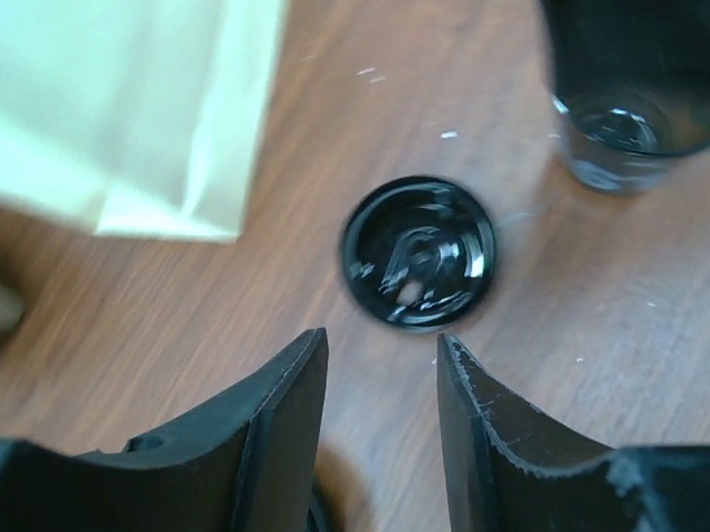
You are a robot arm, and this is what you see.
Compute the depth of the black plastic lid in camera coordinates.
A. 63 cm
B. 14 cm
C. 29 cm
C.
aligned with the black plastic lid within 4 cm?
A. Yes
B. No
B.
